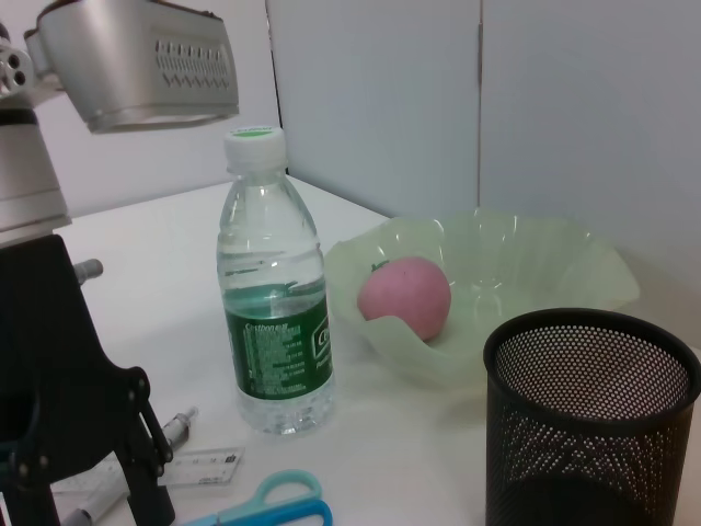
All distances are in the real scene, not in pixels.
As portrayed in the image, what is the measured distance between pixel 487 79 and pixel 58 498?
42.7cm

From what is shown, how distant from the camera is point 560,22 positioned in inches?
18.52

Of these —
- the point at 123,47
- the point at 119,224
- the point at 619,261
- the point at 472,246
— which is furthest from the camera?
the point at 119,224

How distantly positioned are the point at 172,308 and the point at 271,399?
0.210 m

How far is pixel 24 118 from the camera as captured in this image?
10.13 inches

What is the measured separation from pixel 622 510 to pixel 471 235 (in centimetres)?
32.1

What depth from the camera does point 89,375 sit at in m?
0.266

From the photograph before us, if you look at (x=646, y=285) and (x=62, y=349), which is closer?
(x=62, y=349)

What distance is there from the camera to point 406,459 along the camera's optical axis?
1.217 ft

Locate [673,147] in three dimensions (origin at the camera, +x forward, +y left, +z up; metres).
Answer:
(0.426, -0.200, 0.075)

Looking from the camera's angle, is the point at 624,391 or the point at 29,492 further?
the point at 624,391

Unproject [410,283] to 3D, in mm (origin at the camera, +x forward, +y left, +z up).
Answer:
(452, -36, -13)

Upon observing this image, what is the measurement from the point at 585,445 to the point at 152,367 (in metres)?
0.327

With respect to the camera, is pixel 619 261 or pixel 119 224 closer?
pixel 619 261

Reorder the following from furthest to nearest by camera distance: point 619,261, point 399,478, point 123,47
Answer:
point 619,261 > point 399,478 > point 123,47

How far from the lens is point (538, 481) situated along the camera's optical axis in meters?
0.258

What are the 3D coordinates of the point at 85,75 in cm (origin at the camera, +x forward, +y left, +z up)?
(23.5, 9.6, 6.7)

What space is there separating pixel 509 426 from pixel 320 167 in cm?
62.2

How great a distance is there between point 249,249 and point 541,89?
0.275 meters

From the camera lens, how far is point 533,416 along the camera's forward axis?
244 mm

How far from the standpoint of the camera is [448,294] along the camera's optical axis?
0.469 m

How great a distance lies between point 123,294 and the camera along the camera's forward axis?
23.21 inches

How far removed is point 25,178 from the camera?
9.95 inches
